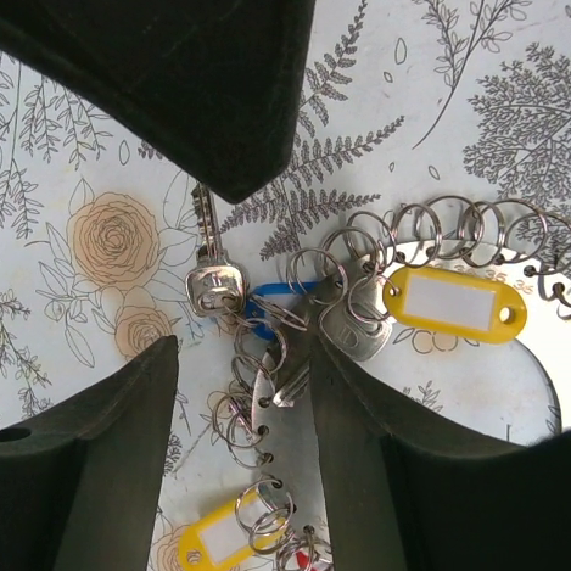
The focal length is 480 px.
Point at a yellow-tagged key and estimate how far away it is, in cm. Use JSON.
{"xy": [434, 298], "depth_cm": 16.9}
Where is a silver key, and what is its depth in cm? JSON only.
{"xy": [217, 285], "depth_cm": 19.0}
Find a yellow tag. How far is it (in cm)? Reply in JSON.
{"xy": [214, 544], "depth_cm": 19.2}
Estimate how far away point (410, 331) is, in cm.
18.0
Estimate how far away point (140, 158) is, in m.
0.19
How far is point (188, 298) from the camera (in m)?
0.19
